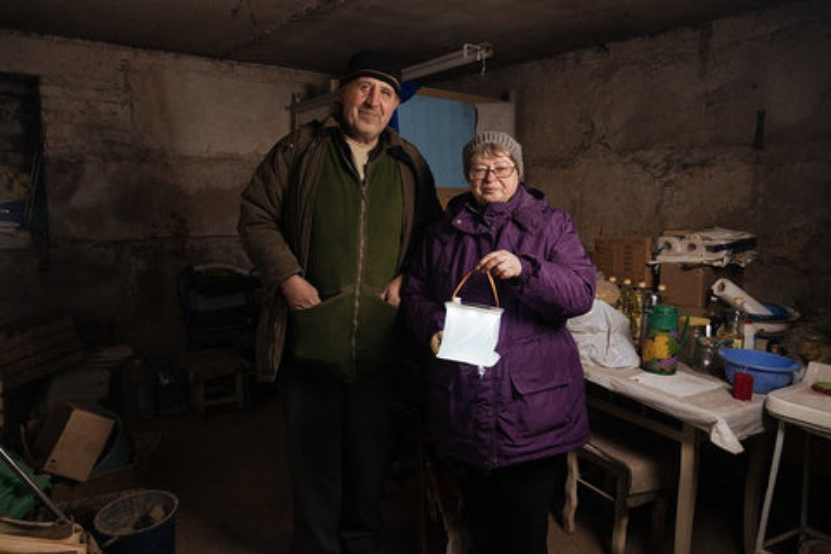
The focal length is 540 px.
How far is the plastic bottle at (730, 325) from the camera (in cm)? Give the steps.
Endpoints: (736, 297), (734, 347)
Real span ≈ 21.7 cm
Span in the image = √((736 − 734)² + (347 − 297)²) = 50 px
Depth = focal length × real span / span in the image = 540 × 21.7 / 50 = 234.4 cm
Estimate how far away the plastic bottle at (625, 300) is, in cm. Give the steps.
Endpoints: (628, 278), (628, 318)
Real span ≈ 19.1 cm
Span in the image = 318 − 278 = 40 px
Depth = focal length × real span / span in the image = 540 × 19.1 / 40 = 257.9 cm
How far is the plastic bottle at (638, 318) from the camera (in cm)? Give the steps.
Endpoints: (643, 282), (634, 344)
Real span ≈ 29.5 cm
Span in the image = √((643 − 634)² + (344 − 282)²) = 63 px
Depth = focal length × real span / span in the image = 540 × 29.5 / 63 = 252.9 cm
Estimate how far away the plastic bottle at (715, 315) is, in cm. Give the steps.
Endpoints: (710, 294), (716, 335)
Real span ≈ 19.7 cm
Span in the image = √((716 − 710)² + (335 − 294)²) = 41 px
Depth = focal length × real span / span in the image = 540 × 19.7 / 41 = 259.5 cm
